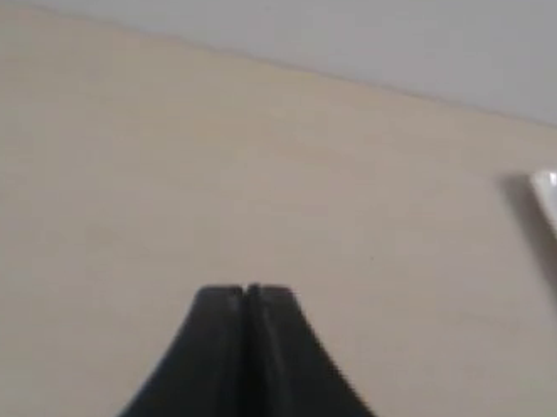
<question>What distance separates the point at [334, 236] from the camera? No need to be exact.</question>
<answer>49 centimetres.</answer>
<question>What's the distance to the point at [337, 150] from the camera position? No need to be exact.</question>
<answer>58 centimetres.</answer>
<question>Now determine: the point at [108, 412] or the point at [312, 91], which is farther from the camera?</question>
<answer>The point at [312, 91].</answer>
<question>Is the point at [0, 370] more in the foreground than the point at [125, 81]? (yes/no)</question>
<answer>Yes.</answer>
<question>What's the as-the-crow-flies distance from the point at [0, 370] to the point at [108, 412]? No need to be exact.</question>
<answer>5 centimetres.</answer>
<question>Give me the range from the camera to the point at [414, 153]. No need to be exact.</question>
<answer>60 centimetres.</answer>
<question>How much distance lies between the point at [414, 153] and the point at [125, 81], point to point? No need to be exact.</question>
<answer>22 centimetres.</answer>
